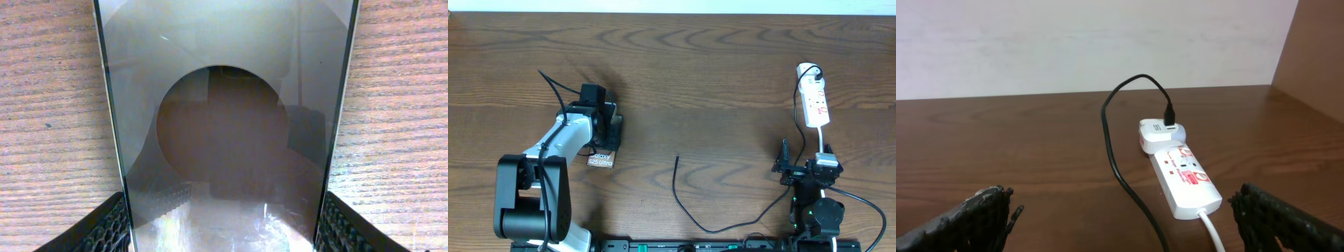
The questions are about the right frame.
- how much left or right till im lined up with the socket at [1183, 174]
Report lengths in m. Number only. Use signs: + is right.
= +0.086
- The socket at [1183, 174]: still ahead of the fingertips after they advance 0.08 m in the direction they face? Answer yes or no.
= yes
